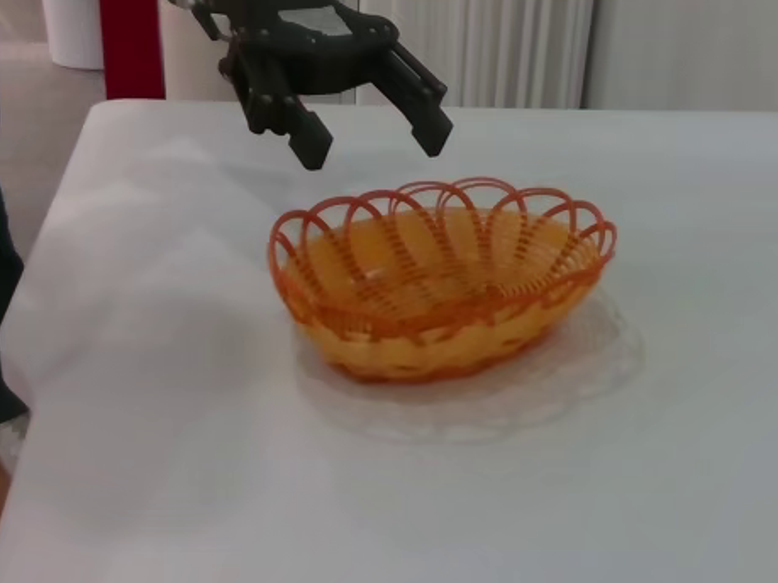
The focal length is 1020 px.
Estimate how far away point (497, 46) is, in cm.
184.0
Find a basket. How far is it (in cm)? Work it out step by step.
Pixel: (422, 285)
Edges: (285, 301), (612, 254)
Apparent span = √((612 − 285)² + (301 − 254)²) = 330 px
Real span ≈ 14.9 cm
Depth = focal length × real span / apparent span = 1020 × 14.9 / 330 = 46.1 cm
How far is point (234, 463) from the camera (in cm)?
37.8
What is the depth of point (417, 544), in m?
0.344
